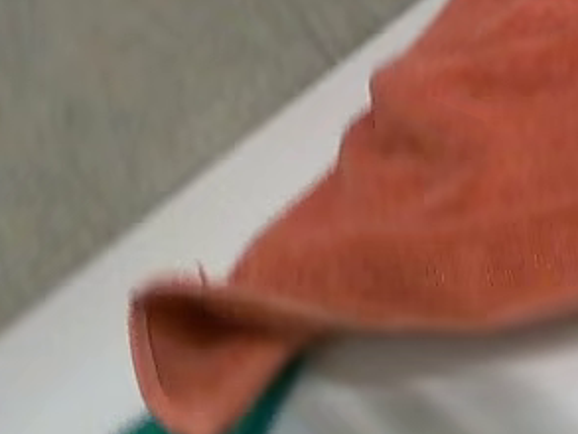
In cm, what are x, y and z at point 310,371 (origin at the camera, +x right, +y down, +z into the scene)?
(0.9, 5.9, 30.8)

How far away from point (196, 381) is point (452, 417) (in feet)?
0.335

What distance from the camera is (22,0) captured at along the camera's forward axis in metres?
0.572

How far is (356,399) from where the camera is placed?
0.284m

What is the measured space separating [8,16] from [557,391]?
0.484 m

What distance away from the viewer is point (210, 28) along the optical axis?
62.7cm

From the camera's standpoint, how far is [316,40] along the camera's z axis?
0.664 m

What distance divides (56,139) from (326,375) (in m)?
0.377

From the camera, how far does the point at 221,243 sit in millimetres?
510

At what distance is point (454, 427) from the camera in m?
0.247

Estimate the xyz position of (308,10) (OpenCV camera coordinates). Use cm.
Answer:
(1.7, -17.7, 65.5)

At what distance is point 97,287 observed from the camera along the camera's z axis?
575mm

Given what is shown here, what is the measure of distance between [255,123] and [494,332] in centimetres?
42.0

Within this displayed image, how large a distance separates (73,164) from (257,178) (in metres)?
0.150

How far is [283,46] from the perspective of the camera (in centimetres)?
65.4

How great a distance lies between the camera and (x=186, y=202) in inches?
24.28

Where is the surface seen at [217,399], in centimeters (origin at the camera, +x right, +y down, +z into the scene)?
(-2.5, 6.7, 29.7)

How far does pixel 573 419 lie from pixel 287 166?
35.6 centimetres
